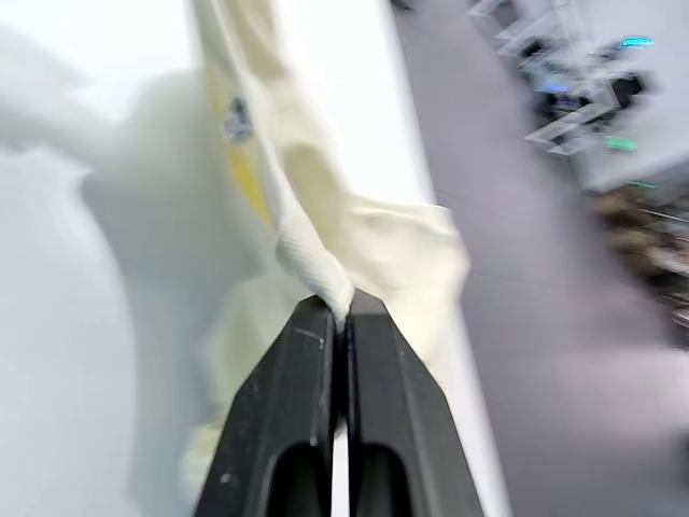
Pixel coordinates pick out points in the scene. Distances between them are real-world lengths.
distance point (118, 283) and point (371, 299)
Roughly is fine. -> Just about 16 cm.
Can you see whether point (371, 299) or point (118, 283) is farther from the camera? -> Point (118, 283), I'd say.
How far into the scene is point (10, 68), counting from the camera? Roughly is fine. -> 17 cm, roughly.
